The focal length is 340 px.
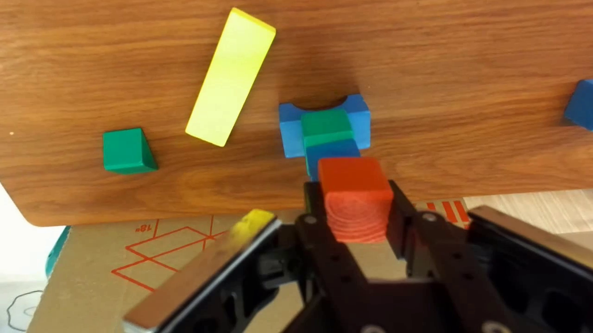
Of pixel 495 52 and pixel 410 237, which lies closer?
pixel 410 237

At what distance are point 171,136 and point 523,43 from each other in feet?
0.847

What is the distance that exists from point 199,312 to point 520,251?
0.327 feet

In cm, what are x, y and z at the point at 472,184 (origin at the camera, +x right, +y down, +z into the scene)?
(15.5, 1.5, 30.0)

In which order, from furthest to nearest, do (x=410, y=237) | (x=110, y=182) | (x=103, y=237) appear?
(x=103, y=237)
(x=110, y=182)
(x=410, y=237)

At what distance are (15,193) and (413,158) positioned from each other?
33.4 centimetres

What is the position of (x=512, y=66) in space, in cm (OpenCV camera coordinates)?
(15.2, -7.1, 24.0)

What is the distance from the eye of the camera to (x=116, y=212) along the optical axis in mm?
303

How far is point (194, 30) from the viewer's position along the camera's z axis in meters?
0.218

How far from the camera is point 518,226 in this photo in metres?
0.116

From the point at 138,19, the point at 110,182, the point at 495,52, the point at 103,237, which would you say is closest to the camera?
the point at 138,19

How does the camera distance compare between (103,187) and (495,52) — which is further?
(103,187)

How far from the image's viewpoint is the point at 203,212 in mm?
306

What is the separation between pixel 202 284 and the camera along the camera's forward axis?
0.300ft

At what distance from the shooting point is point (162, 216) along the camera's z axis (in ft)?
1.006

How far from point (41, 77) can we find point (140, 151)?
0.259 feet

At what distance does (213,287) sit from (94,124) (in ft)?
0.707

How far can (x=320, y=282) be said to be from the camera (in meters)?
0.089

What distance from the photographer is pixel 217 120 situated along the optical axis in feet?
0.788

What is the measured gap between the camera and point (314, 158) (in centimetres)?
19.2

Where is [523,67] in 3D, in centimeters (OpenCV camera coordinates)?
(15.9, -7.1, 24.0)

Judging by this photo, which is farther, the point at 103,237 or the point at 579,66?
the point at 103,237

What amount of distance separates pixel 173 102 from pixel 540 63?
0.858 ft
